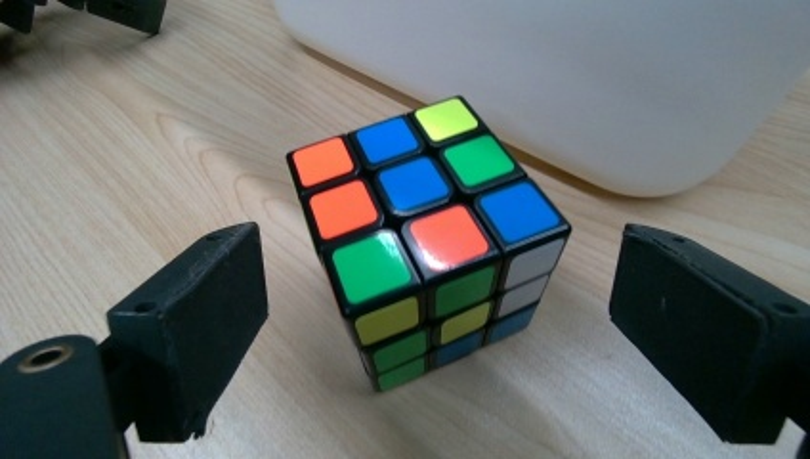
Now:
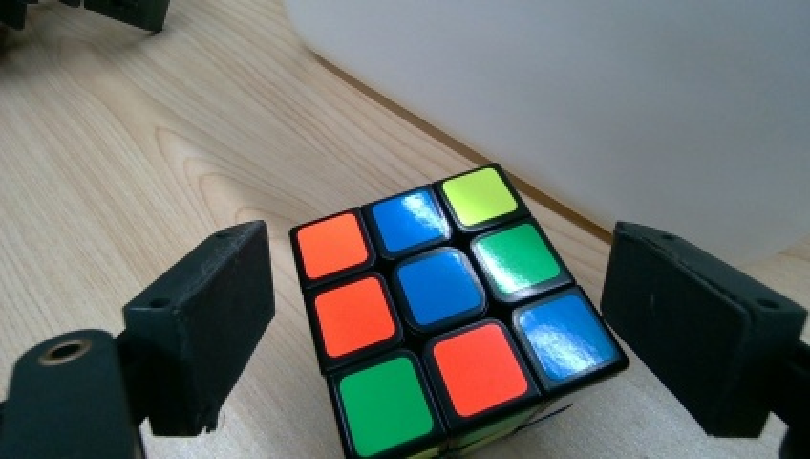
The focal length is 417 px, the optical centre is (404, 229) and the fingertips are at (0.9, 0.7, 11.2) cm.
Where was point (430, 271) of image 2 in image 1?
[407, 173]
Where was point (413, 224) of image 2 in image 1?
[391, 142]
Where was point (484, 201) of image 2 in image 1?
[450, 123]
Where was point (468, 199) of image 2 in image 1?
[437, 122]
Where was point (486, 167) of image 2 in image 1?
[452, 98]
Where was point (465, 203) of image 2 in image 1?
[434, 125]
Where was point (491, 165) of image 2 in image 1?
[456, 97]
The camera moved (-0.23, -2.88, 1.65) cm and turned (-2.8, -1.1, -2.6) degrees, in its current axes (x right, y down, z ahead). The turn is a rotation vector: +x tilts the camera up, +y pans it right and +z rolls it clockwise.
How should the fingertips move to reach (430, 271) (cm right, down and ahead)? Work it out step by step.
Match in image 1: (407, 173)
Lens distortion: small
Without the rotation = (407, 173) rotated by (2.8, 1.1, 2.6) degrees = (418, 152)
Shift in y = 152 - 271 = -119 px
Pixels from centre = 152 - 229 = -77 px
Depth = (focal length * move down - pixels from centre * move ahead) / shift = (417 * (-2.88) - (-77) * 1.65) / (-119) = (-1200.96 - (-127.05)) / (-119) = -1073.91 / (-119) = 9.0 cm
Right of the camera = (x - centre x) * depth / focal length = (430 - 404) * 9.0 / 417 = 0.6 cm
Down from the camera = (y - centre y) * depth / focal length = (271 - 229) * 9.0 / 417 = 0.9 cm
Offset = (right, down, depth) - fingertips = (0.6, 0.9, 9.0) - (0.9, 0.7, 11.2) = (-0.3, 0.2, -2.2) cm
Between the fingers? yes
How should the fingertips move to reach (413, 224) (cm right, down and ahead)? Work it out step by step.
Match in image 1: (391, 142)
Lens distortion: small
Without the rotation = (391, 142) rotated by (2.8, 1.1, 2.6) degrees = (403, 120)
Shift in y = 120 - 224 = -104 px
Pixels from centre = 120 - 229 = -109 px
Depth = (focal length * move down - pixels from centre * move ahead) / shift = (417 * (-2.88) - (-109) * 1.65) / (-104) = (-1200.96 - (-179.85)) / (-104) = -1021.11 / (-104) = 9.8 cm
Right of the camera = (x - centre x) * depth / focal length = (413 - 404) * 9.8 / 417 = 0.2 cm
Down from the camera = (y - centre y) * depth / focal length = (224 - 229) * 9.8 / 417 = -0.1 cm
Offset = (right, down, depth) - fingertips = (0.2, -0.1, 9.8) - (0.9, 0.7, 11.2) = (-0.7, -0.8, -1.4) cm
Between the fingers? maybe
